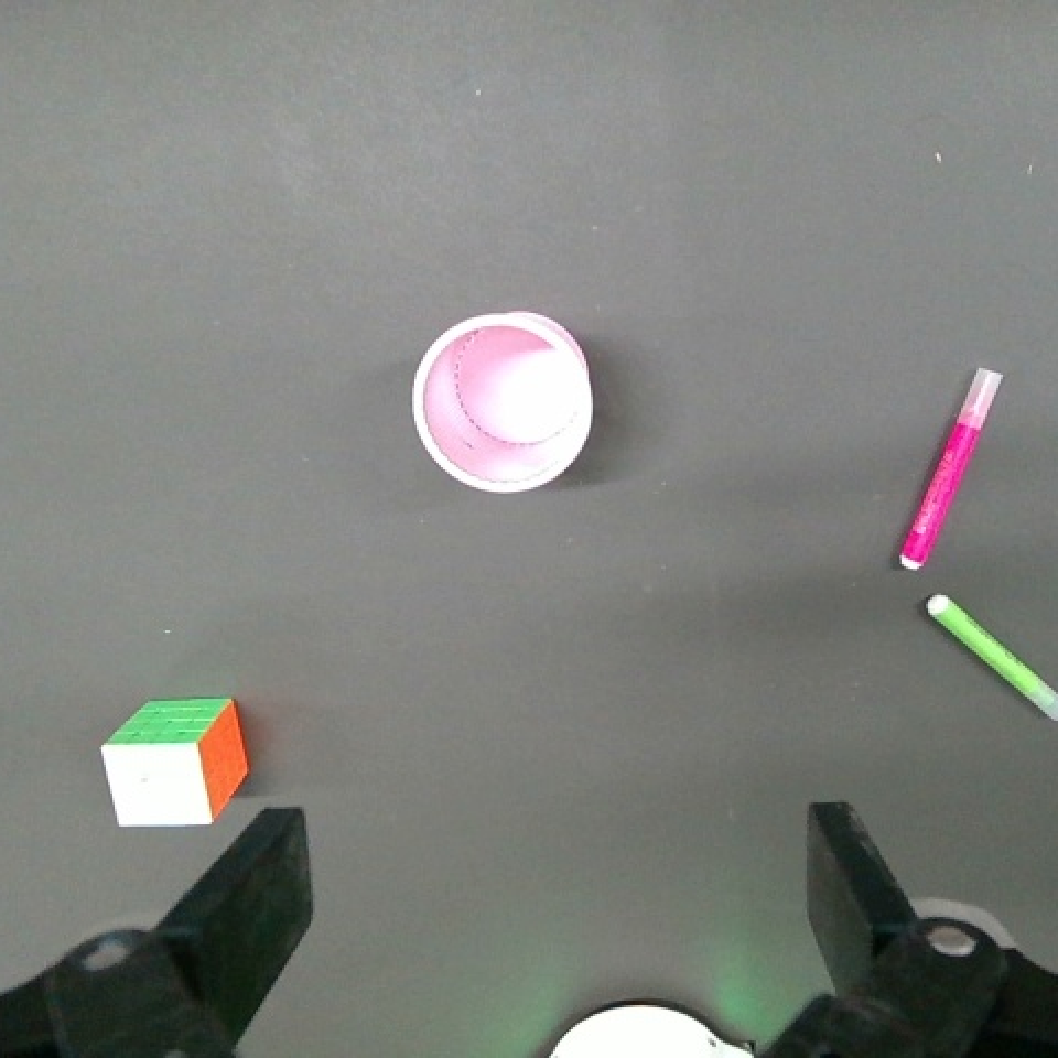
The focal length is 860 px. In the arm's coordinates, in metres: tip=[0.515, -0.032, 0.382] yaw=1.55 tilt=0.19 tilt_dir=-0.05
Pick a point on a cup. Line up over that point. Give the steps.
Cup: at (503, 397)
Where the gripper would land: (600, 469)
Gap right in the image ≈ -0.057 m
Gap up in the image ≈ 0.048 m
Image right, in the arm's axes = (cos(yaw), sin(yaw)) = (cos(1.55), sin(1.55)) = (0.021, 1.000)
Image up, in the arm's axes = (-sin(yaw), cos(yaw)) = (-1.000, 0.021)
Move = gap right · image right + gap up · image up = -0.057 · (0.021, 1.000) + 0.048 · (-1.000, 0.021) = (-0.049, -0.056) m
Target = tip + move = (0.515, -0.032) + (-0.049, -0.056) = (0.466, -0.088) m
Length of the move = √((-0.049)² + (-0.056)²) = 0.074 m
Already lined up (within 0.02 m)? 0.074 ≥ 0.02, so no
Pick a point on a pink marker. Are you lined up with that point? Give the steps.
Pink marker: at (964, 439)
Where the gripper would land: (600, 469)
Gap right in the image ≈ 0.227 m
Gap up in the image ≈ 0.015 m
Image right, in the arm's axes = (cos(yaw), sin(yaw)) = (cos(1.55), sin(1.55)) = (0.021, 1.000)
Image up, in the arm's axes = (-sin(yaw), cos(yaw)) = (-1.000, 0.021)
Move = gap right · image right + gap up · image up = 0.227 · (0.021, 1.000) + 0.015 · (-1.000, 0.021) = (-0.010, 0.227) m
Target = tip + move = (0.515, -0.032) + (-0.010, 0.227) = (0.505, 0.195) m
Length of the move = √((-0.010)² + 0.227²) = 0.227 m
Lined up (within 0.02 m)? 0.227 ≥ 0.02, so no
